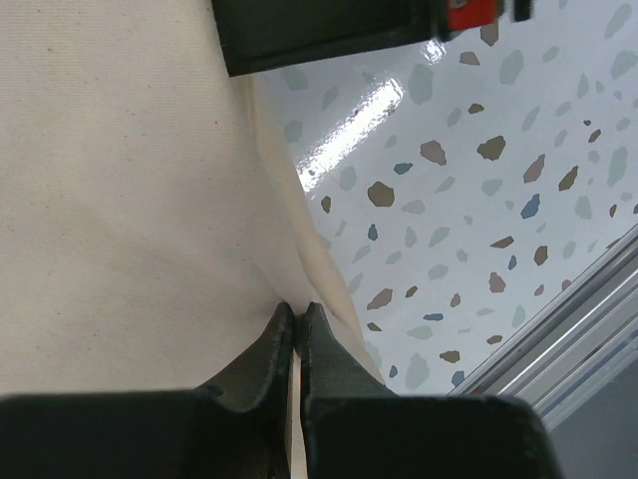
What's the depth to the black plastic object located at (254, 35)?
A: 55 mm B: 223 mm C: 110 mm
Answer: C
